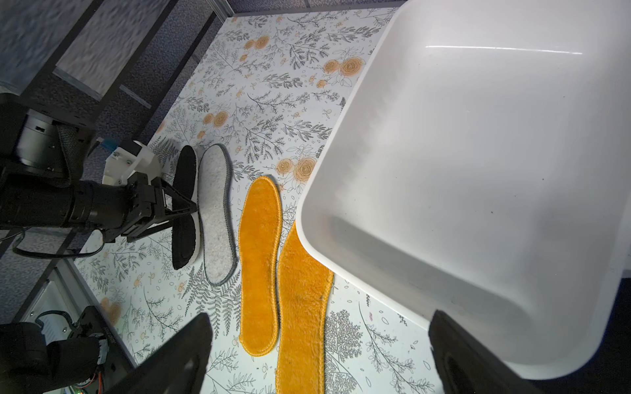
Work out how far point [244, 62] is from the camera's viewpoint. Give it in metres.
0.52 meters
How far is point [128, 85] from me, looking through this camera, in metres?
0.54 meters
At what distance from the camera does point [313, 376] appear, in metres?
0.25 meters
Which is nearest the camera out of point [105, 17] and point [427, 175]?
point [427, 175]
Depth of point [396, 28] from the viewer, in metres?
0.29 meters
